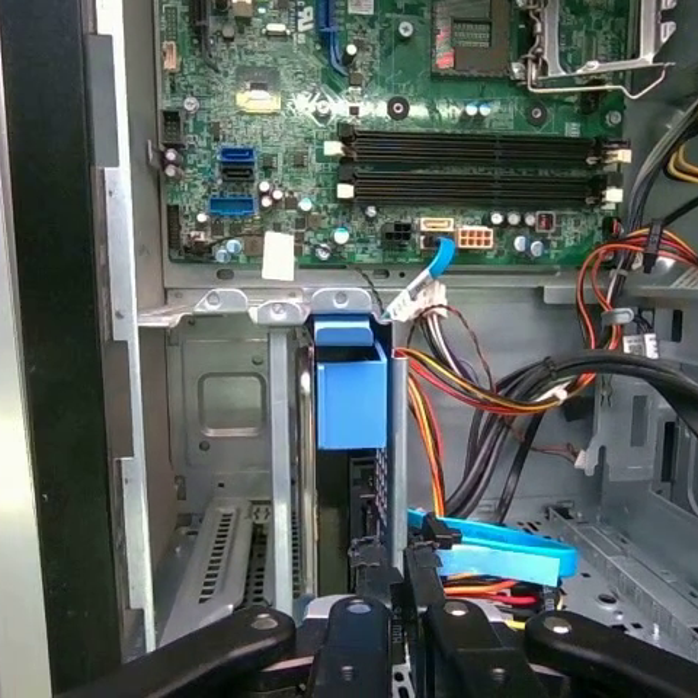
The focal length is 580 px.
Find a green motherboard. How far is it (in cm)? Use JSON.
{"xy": [345, 124], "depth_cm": 28.2}
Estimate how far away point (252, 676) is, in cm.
10.0
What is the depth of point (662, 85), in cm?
30.0
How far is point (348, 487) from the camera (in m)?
0.18
